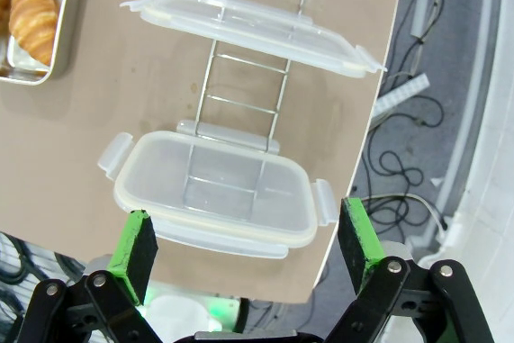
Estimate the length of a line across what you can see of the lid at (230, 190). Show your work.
Actual size: about 18.5 cm
Edges: (123, 166), (314, 210)
Apparent size = sqrt((314 - 123)^2 + (210 - 166)^2) = 196 px
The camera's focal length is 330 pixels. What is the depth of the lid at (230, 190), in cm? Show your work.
Distance from the camera = focal length * actual size / apparent size = 330 * 18.5 / 196 = 31.1 cm
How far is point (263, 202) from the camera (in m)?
0.298
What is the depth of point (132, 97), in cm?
38.2
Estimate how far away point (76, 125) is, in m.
0.385
